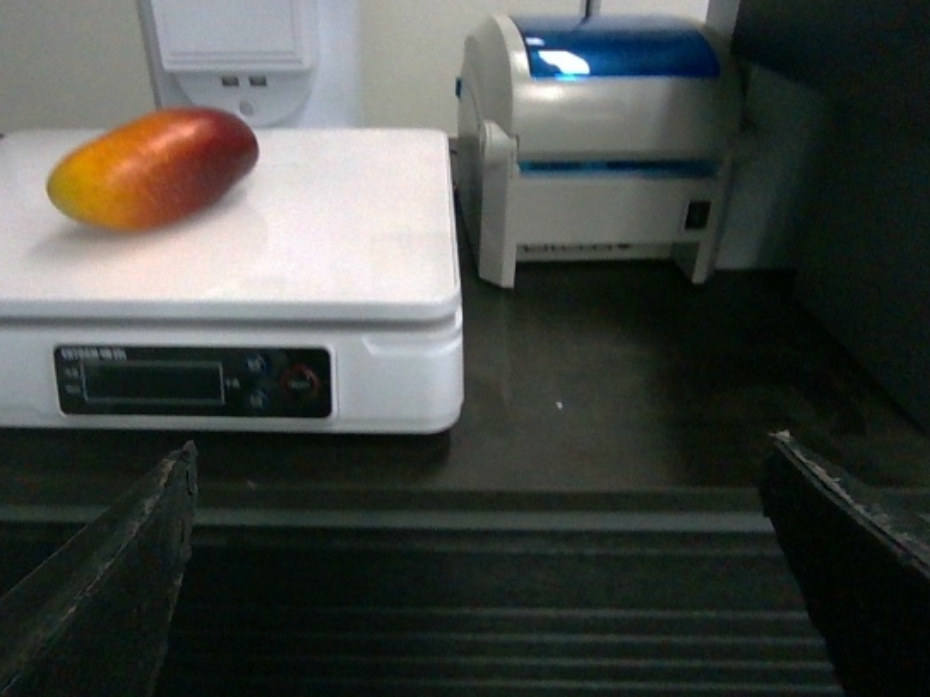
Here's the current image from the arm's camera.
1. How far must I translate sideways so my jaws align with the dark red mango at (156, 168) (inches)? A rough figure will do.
left by 6 in
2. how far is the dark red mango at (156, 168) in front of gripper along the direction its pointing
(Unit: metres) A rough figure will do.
0.27 m
